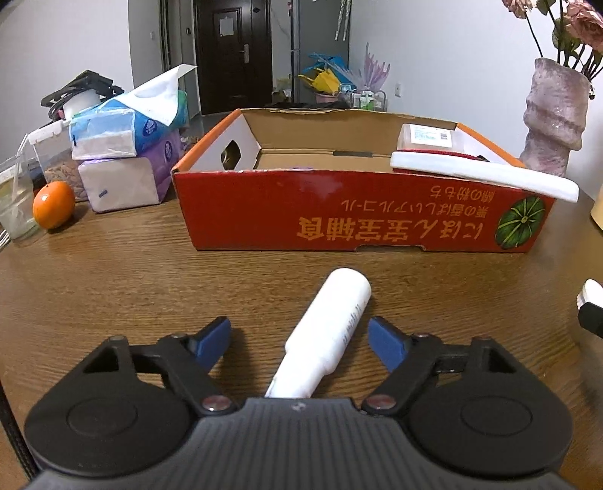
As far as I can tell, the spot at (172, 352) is 8 cm from the camera.
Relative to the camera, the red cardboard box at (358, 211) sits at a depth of 20 cm.
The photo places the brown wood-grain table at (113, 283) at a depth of 19 cm.
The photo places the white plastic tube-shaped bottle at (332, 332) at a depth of 14 cm.
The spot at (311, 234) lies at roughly 21 cm from the camera.
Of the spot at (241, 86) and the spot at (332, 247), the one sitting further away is the spot at (241, 86).
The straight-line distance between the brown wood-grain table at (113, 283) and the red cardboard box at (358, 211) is 20 cm.
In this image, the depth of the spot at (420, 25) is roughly 104 cm.
